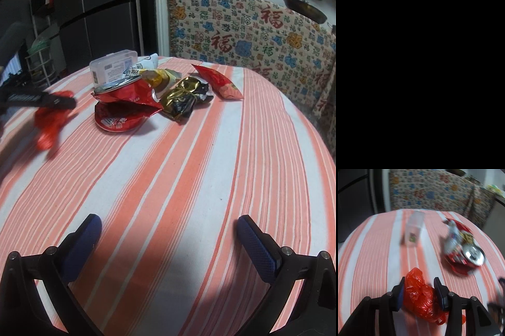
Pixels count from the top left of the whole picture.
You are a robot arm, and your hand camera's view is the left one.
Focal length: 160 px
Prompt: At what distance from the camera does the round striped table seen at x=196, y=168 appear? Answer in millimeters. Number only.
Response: 142

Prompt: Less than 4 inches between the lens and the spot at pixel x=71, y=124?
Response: no

